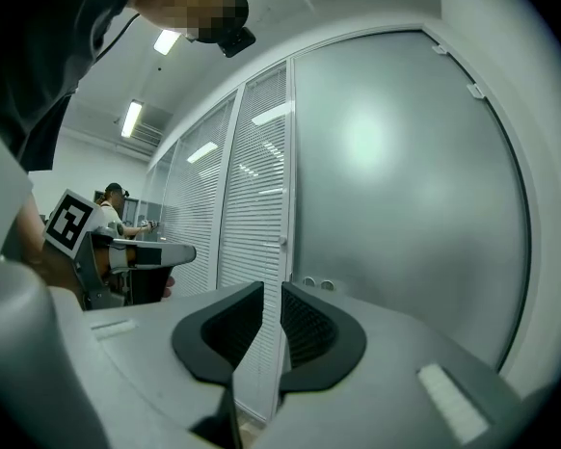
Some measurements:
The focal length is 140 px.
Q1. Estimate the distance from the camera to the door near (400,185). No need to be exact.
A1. 34 centimeters

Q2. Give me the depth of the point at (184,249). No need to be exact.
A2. 17 centimeters

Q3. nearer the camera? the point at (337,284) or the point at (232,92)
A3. the point at (337,284)

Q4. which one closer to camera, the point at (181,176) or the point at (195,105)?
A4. the point at (181,176)

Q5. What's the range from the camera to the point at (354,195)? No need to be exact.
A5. 41 centimeters

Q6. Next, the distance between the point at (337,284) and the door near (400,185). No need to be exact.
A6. 35 centimeters

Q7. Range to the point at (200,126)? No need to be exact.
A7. 110 centimeters

